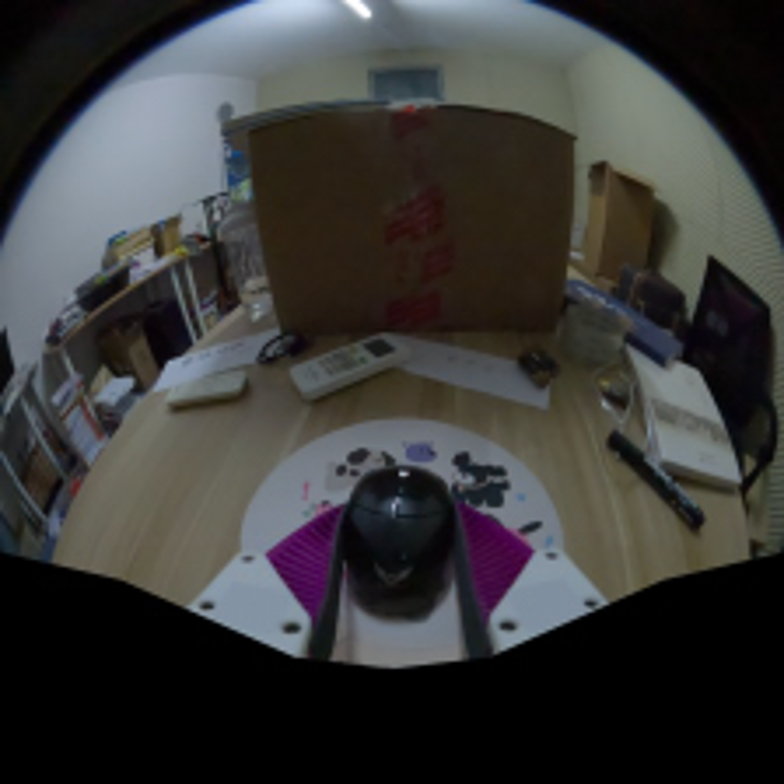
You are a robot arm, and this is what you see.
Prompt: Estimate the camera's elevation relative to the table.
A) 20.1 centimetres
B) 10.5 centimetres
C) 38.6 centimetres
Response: A) 20.1 centimetres

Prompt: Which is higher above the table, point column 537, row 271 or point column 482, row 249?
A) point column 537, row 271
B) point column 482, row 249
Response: B) point column 482, row 249

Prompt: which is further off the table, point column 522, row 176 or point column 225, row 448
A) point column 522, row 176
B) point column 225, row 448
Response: A) point column 522, row 176

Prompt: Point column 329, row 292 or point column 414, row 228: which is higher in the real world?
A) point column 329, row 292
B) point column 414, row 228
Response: B) point column 414, row 228

